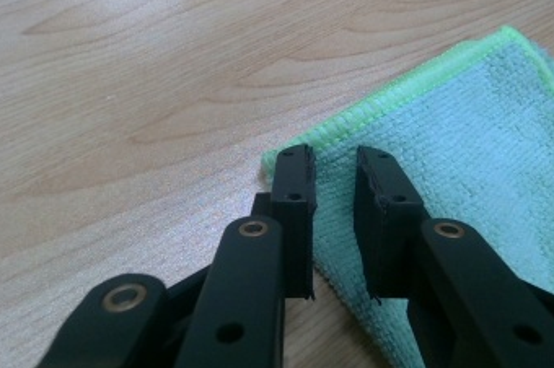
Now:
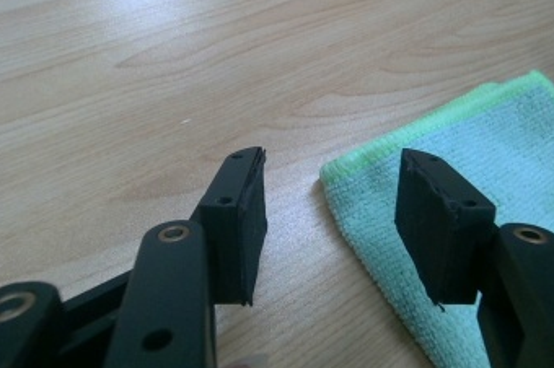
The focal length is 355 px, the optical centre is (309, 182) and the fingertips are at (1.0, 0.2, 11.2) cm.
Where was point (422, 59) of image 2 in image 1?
[393, 15]
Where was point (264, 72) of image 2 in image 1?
[206, 36]
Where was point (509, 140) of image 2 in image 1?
[483, 110]
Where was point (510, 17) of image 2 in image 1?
out of view
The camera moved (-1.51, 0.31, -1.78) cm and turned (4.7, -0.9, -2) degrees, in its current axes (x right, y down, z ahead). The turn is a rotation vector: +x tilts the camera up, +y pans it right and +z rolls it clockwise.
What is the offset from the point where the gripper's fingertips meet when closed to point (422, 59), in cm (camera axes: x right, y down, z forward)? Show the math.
In image 1: (393, 15)
Lens distortion: small
With the camera's turn undone = (393, 15) rotated by (-4.7, 0.9, 2) degrees = (401, 52)
Shift in x = 401 − 422 = -21 px
Pixels from centre = 401 − 309 = 92 px
Depth = (focal length × move right − pixels from centre × move ahead) / shift = (355 × (-1.51) − 92 × (-1.78)) / (-21) = (-536.05 − (-163.76)) / (-21) = -372.29 / (-21) = 17.7 cm
Right of the camera = (x − centre x) × depth / focal length = (422 − 309) × 17.7 / 355 = 5.6 cm
Down from the camera = (y − centre y) × depth / focal length = (59 − 182) × 17.7 / 355 = -6.1 cm
From the fingertips = (right, down, depth) − fingertips = (5.6, -6.1, 17.7) − (1.0, 0.2, 11.2) = (4.6, -6.3, 6.5) cm
Between the fingers? no
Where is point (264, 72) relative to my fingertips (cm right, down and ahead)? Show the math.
In image 1: (206, 36)
Lens distortion: small
With the camera's turn undone = (206, 36) rotated by (-4.7, 0.9, 2) degrees = (219, 66)
Shift in x = 219 − 264 = -45 px
Pixels from centre = 219 − 309 = -90 px
Depth = (focal length × move right − pixels from centre × move ahead) / shift = (355 × (-1.51) − (-90) × (-1.78)) / (-45) = (-536.05 − 160.2) / (-45) = -696.25 / (-45) = 15.5 cm
Right of the camera = (x − centre x) × depth / focal length = (264 − 309) × 15.5 / 355 = -2.0 cm
Down from the camera = (y − centre y) × depth / focal length = (72 − 182) × 15.5 / 355 = -4.8 cm
From the fingertips = (right, down, depth) − fingertips = (-2.0, -4.8, 15.5) − (1.0, 0.2, 11.2) = (-3.0, -5.0, 4.3) cm
Between the fingers? no
